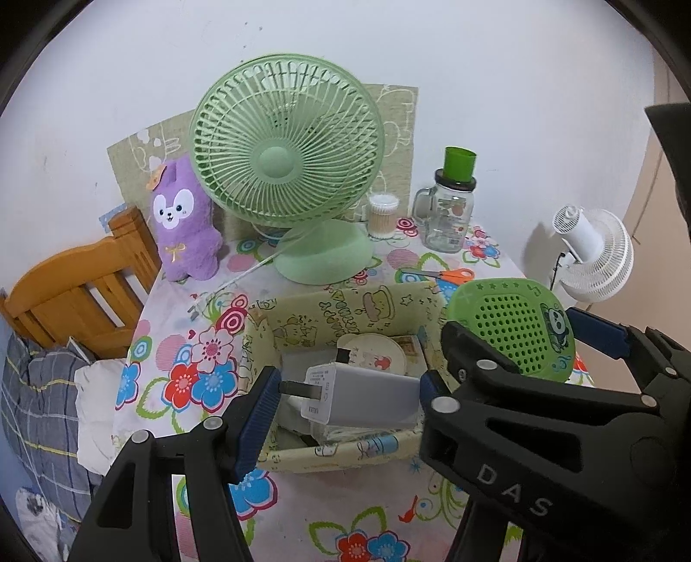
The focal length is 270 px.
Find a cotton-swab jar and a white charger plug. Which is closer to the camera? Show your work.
Cotton-swab jar: at (382, 213), depth ~ 45.6 cm
White charger plug: at (362, 399), depth ~ 10.2 cm
Comparison: 10.2 < 45.6
Closer to the camera: white charger plug
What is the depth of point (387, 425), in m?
0.099
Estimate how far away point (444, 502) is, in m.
0.200
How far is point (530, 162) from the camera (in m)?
0.489
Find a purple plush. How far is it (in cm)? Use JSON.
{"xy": [181, 220], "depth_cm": 36.3}
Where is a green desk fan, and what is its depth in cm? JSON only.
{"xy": [289, 172], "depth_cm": 24.0}
